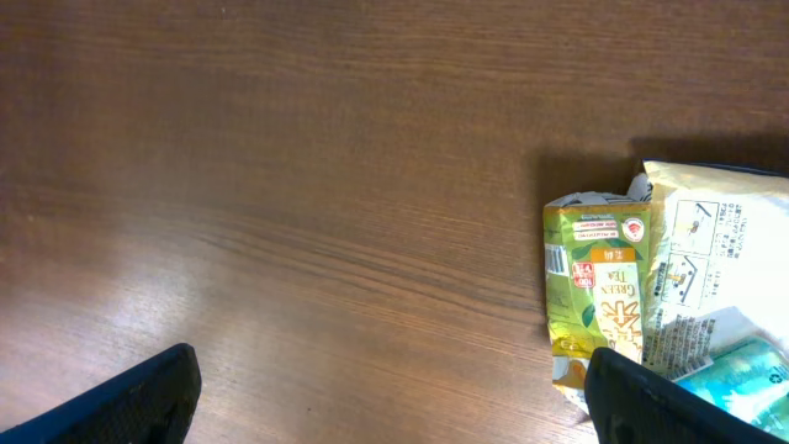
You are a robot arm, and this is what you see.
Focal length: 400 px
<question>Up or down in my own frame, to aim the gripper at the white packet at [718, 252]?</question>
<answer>Down.</answer>
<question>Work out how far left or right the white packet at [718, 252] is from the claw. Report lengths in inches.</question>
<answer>7.4 in to the right.</answer>
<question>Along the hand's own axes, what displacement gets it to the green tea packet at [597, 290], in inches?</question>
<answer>4.8 in to the right, then 2.5 in down, then 4.9 in forward.</answer>
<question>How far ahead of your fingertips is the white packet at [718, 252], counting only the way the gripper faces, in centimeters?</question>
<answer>About 12.9 cm.</answer>
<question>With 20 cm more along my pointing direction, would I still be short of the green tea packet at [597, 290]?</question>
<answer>Nope.</answer>
